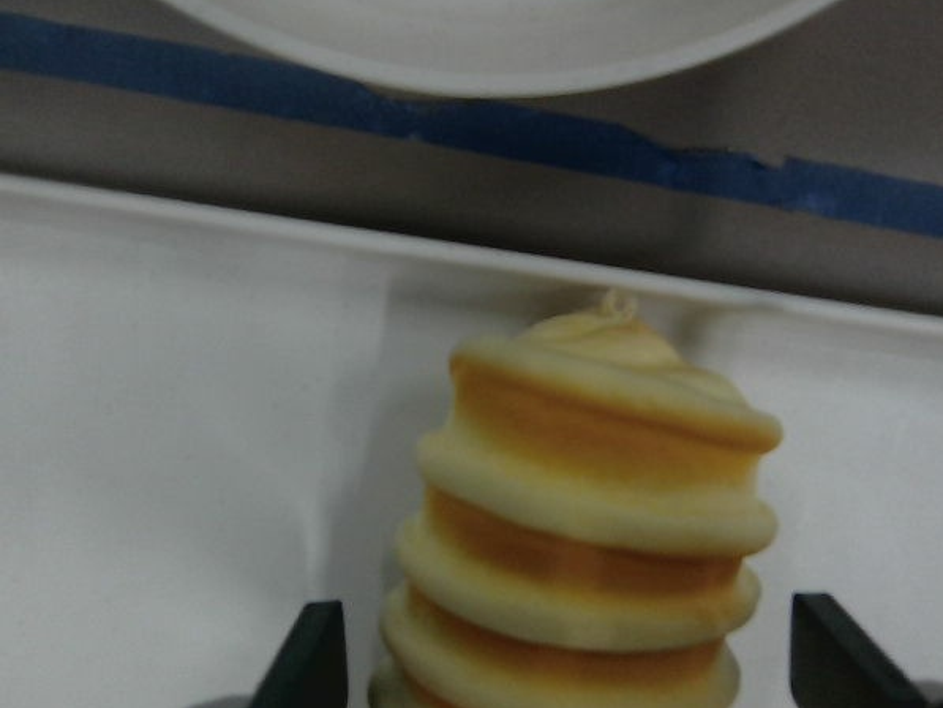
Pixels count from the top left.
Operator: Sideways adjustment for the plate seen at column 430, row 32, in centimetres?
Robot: Should be 2.5 cm left.
